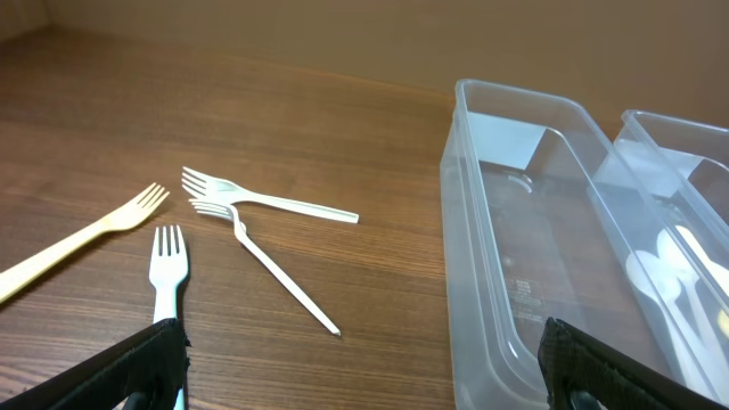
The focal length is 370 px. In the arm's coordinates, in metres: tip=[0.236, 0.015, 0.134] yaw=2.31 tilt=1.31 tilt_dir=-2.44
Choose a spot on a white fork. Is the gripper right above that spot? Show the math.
White fork: pixel (168, 263)
Where the gripper would land: below the picture
Gap right in the picture: about -0.126 m
Gap up in the picture: about 0.127 m
Picture right, in the arm's axes = (cos(yaw), sin(yaw)) = (cos(2.31), sin(2.31)) = (-0.674, 0.739)
Picture up, in the arm's axes = (-sin(yaw), cos(yaw)) = (-0.739, -0.674)
Move = gap right * picture right + gap up * picture up = -0.126 * (-0.674, 0.739) + 0.127 * (-0.739, -0.674) = (-0.009, -0.179) m
New position = tip + move = (0.236, 0.015) + (-0.009, -0.179) = (0.227, -0.164) m
Length of the move = sqrt((-0.009)^2 + (-0.179)^2) = 0.179 m
Lined up (within 0.02 m)? 0.179 >= 0.02, so no
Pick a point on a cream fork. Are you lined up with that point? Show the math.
Cream fork: pixel (134, 211)
Where the gripper would land: below the picture
Gap right in the picture: about -0.173 m
Gap up in the picture: about 0.178 m
Picture right, in the arm's axes = (cos(yaw), sin(yaw)) = (cos(2.31), sin(2.31)) = (-0.674, 0.739)
Picture up, in the arm's axes = (-sin(yaw), cos(yaw)) = (-0.739, -0.674)
Move = gap right * picture right + gap up * picture up = -0.173 * (-0.674, 0.739) + 0.178 * (-0.739, -0.674) = (-0.015, -0.248) m
New position = tip + move = (0.236, 0.015) + (-0.015, -0.248) = (0.221, -0.233) m
Length of the move = sqrt((-0.015)^2 + (-0.248)^2) = 0.248 m
Lined up (within 0.02 m)? 0.248 >= 0.02, so no
